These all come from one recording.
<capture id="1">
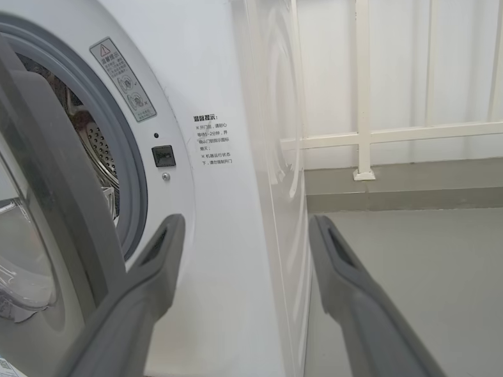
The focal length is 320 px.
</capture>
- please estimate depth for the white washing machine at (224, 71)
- About 9.6 inches
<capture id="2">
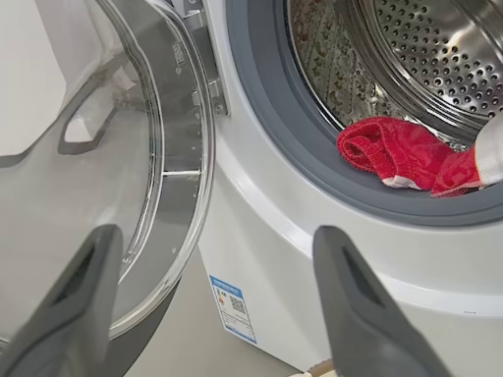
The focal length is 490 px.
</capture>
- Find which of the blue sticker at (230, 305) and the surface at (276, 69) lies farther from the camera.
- The blue sticker at (230, 305)
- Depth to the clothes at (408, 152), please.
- About 18.1 inches
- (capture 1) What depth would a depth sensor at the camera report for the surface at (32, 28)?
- About 11.0 inches
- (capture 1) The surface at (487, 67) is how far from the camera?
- About 37.2 inches
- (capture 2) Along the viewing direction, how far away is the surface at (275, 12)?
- About 18.8 inches
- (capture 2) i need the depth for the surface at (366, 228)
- About 18.4 inches
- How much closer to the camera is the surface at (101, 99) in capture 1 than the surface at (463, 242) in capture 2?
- 4.6 inches
